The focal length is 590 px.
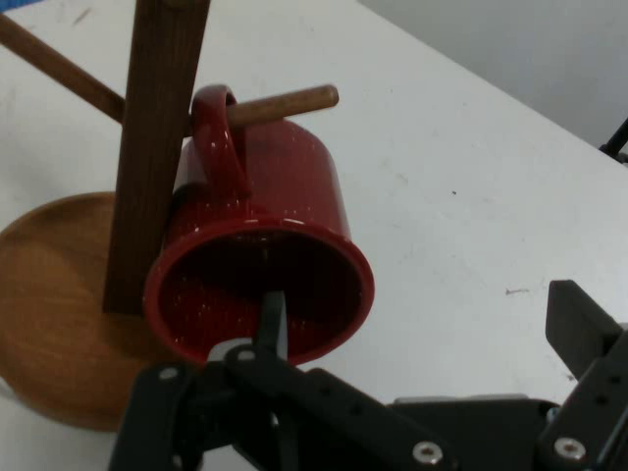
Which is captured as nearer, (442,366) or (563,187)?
(442,366)

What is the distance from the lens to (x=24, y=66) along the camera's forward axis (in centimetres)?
43.9

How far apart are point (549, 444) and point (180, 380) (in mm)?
73

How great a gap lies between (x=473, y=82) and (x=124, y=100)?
49.8cm

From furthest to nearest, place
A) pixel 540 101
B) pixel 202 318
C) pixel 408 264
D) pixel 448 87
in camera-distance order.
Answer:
1. pixel 540 101
2. pixel 448 87
3. pixel 408 264
4. pixel 202 318

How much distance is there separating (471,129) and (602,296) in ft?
0.680

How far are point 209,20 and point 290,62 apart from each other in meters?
0.087

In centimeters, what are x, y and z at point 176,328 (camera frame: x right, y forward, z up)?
(-6.1, 26.1, -4.1)

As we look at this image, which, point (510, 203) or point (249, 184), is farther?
point (510, 203)

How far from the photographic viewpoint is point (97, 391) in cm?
27.9

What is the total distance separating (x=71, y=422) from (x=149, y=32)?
18.0cm

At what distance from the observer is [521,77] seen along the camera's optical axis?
1035 mm

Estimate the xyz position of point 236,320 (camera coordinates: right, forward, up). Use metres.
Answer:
(-0.037, 0.285, -0.041)

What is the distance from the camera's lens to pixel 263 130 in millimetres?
272

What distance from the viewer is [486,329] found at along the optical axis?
0.394 meters

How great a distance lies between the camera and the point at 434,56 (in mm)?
656

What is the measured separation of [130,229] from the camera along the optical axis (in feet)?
0.855

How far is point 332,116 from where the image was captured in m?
0.519

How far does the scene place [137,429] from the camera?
0.110 meters

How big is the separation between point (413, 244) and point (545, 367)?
0.119m

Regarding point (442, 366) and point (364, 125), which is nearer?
point (442, 366)

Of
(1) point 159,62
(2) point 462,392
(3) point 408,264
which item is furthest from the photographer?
(3) point 408,264

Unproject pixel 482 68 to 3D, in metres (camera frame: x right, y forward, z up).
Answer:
(0.297, 1.060, 0.296)
